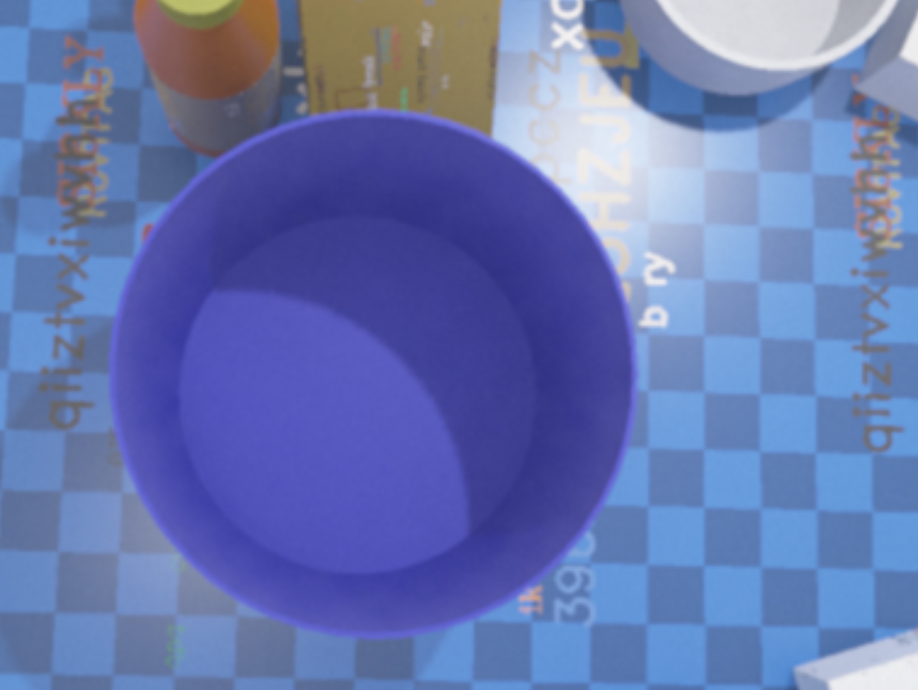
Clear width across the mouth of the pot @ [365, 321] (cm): 16.5
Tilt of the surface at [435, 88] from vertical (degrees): 28
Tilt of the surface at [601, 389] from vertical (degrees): 3
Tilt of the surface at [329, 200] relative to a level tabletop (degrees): 84
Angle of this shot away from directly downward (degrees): 9
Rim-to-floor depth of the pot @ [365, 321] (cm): 12.0
